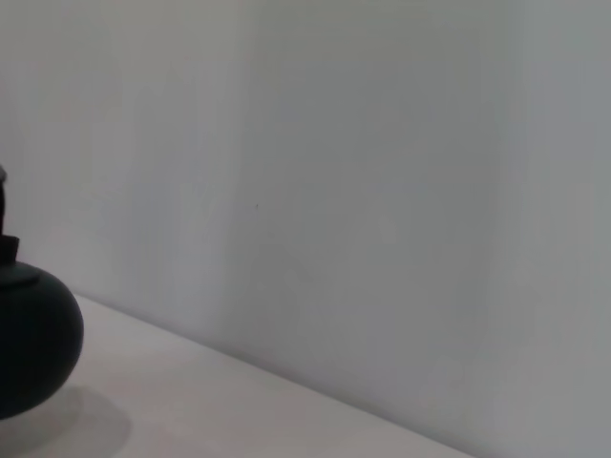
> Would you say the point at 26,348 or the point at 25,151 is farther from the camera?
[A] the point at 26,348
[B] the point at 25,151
B
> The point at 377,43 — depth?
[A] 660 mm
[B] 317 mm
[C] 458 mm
C
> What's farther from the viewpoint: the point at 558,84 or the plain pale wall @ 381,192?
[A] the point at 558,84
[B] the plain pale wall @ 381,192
B
